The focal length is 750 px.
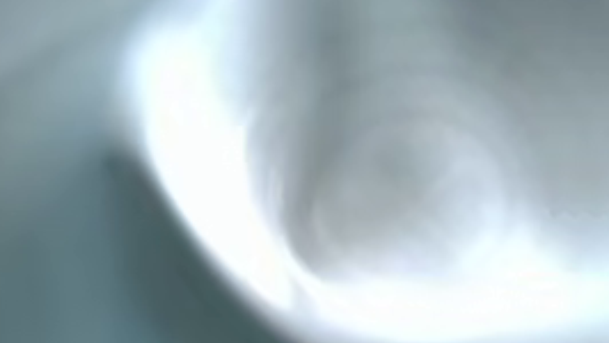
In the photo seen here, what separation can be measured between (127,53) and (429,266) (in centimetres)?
5.9

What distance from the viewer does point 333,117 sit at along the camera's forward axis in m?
0.118

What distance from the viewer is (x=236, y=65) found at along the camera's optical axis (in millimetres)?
116

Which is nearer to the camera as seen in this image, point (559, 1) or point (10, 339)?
point (559, 1)

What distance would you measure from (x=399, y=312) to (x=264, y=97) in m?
0.045

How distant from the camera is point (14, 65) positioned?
118 mm

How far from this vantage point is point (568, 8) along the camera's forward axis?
4.29 inches

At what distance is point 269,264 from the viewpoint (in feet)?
0.423

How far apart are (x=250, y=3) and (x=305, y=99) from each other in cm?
1.6

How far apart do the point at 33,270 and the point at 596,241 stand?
9.6cm

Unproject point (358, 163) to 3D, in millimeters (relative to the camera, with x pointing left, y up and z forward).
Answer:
(-9, 1, 121)

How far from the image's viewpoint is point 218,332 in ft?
0.439

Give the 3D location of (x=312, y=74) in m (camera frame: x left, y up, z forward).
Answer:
(-0.002, 0.015, 0.116)

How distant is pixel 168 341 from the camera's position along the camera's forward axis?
5.29 inches

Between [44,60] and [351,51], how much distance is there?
46 mm

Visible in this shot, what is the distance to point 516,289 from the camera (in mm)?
126

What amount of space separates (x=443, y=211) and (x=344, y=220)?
0.054 ft

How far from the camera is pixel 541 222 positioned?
0.121 metres

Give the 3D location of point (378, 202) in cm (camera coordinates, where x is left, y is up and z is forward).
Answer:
(-1.3, -0.5, 12.3)
